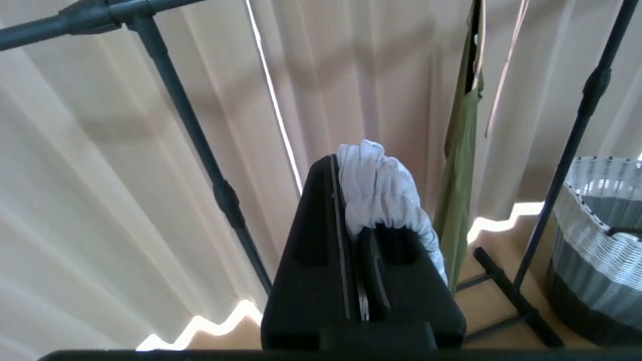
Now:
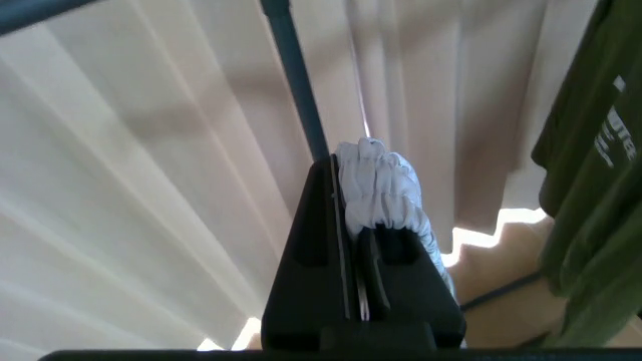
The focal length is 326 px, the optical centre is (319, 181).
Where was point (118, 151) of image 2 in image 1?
[76, 149]
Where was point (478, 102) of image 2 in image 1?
[390, 132]
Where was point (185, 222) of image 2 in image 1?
[132, 215]
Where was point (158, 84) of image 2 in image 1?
[111, 99]
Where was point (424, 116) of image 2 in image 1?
[341, 140]
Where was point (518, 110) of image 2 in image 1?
[428, 142]
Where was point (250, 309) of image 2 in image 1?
[195, 307]
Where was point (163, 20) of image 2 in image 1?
[116, 51]
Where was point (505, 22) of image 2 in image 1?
[400, 69]
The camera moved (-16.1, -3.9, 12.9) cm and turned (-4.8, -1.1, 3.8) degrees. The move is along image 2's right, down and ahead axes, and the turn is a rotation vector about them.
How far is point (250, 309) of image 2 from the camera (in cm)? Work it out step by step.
In image 1: (195, 307)
Lens distortion: small
Without the rotation = (195, 307) rotated by (4.8, 1.1, -3.8) degrees = (213, 283)
Shift in x = 213 − 250 = -37 px
Pixels from centre = 213 − 319 = -106 px
Depth = (focal length × move right − pixels from centre × move ahead) ÷ shift = (326 × (-16.1) − (-106) × 12.9) ÷ (-37) = (-5248.6 − (-1367.4)) ÷ (-37) = -3881.2 ÷ (-37) = 104.9 cm
